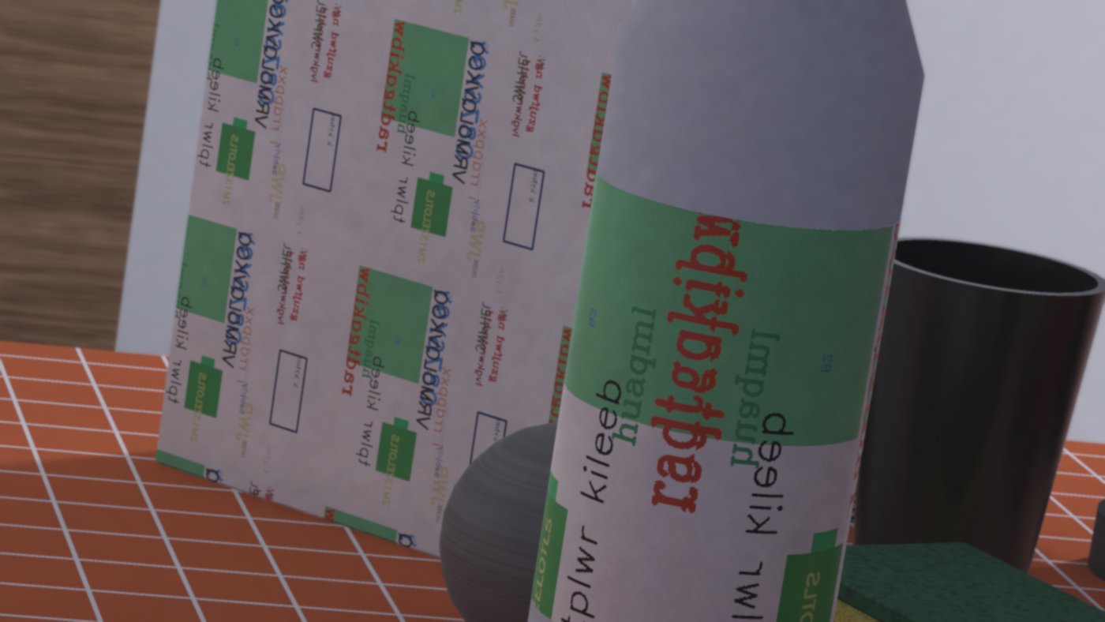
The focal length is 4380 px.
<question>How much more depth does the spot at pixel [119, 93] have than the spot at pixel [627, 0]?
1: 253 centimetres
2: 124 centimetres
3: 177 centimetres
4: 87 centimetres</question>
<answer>2</answer>
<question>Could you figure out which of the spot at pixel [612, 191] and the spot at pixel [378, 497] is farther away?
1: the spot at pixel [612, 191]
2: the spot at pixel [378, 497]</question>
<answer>2</answer>
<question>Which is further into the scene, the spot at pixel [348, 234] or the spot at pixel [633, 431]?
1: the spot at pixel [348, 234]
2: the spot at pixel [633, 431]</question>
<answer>1</answer>
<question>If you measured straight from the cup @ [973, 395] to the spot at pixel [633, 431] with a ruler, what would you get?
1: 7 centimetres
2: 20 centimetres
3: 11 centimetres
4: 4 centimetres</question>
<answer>2</answer>
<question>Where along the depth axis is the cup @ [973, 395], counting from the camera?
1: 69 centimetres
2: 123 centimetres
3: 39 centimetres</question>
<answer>2</answer>
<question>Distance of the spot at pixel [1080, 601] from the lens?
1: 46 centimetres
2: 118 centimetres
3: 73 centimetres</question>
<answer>2</answer>
